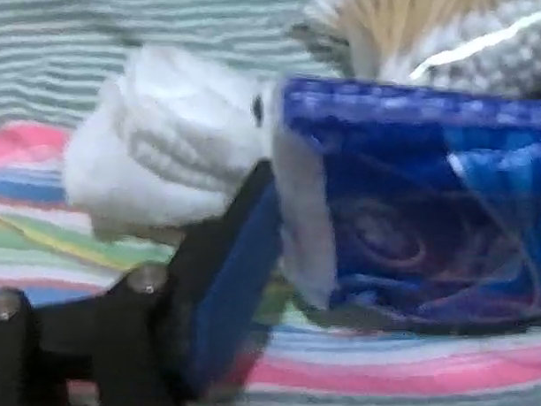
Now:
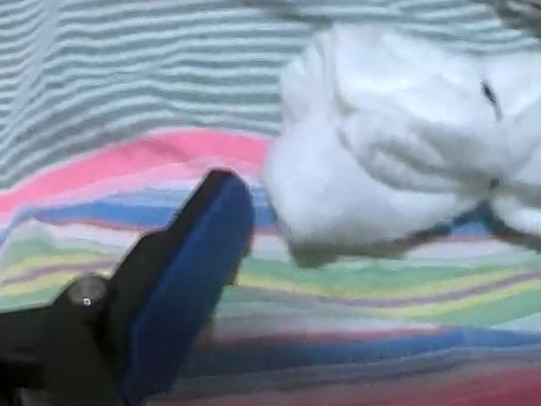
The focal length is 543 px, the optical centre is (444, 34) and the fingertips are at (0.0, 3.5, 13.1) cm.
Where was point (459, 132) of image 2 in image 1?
[211, 132]
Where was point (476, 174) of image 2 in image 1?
[233, 175]
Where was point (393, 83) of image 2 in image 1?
[173, 92]
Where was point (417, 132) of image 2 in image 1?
[173, 127]
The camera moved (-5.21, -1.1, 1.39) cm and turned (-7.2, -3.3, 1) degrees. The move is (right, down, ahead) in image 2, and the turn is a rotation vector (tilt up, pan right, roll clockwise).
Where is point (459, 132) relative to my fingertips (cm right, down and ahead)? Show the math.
Match in image 1: (211, 132)
Lens distortion: too large to triangulate
Estimated depth ≈ 11.4 cm
Right of the camera = (x - centre x) * depth / focal length = (459 - 444) * 11.4 / 543 = 0.3 cm
Down from the camera = (y - centre y) * depth / focal length = (132 - 34) * 11.4 / 543 = 2.1 cm
From the fingertips = (right, down, depth) - fingertips = (0.3, 2.1, 11.4) - (0.0, 3.5, 13.1) = (0.3, -1.4, -1.7) cm
Between the fingers? maybe
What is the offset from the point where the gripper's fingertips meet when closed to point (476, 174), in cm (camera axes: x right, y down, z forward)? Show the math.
Match in image 1: (233, 175)
Lens distortion: too large to triangulate
Estimated depth ≈ 11.8 cm
Right of the camera = (x - centre x) * depth / focal length = (476 - 444) * 11.8 / 543 = 0.7 cm
Down from the camera = (y - centre y) * depth / focal length = (174 - 34) * 11.8 / 543 = 3.0 cm
From the fingertips = (right, down, depth) - fingertips = (0.7, 3.0, 11.8) - (0.0, 3.5, 13.1) = (0.7, -0.5, -1.3) cm
Between the fingers? yes
